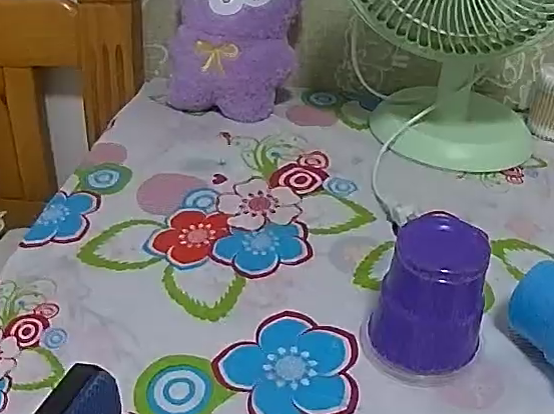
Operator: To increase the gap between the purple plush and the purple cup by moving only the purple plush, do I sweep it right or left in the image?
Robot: Left
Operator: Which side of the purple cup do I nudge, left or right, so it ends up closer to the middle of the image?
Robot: Right
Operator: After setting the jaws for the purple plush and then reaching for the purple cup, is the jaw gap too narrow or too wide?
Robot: Too wide
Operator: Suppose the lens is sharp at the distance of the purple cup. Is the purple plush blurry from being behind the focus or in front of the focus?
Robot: Behind the focus
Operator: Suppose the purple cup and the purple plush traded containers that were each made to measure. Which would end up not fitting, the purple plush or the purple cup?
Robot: The purple plush
